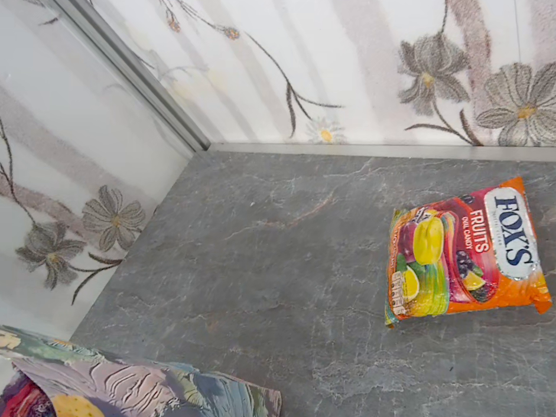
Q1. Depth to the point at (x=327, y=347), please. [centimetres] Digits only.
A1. 39.7

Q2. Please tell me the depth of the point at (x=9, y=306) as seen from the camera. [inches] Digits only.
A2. 24.9

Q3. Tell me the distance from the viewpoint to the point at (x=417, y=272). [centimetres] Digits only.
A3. 34.7

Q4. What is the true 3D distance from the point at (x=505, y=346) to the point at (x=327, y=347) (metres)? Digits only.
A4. 0.167

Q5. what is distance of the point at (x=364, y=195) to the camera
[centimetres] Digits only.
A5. 49.0

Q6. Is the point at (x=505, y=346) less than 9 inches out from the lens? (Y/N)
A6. N

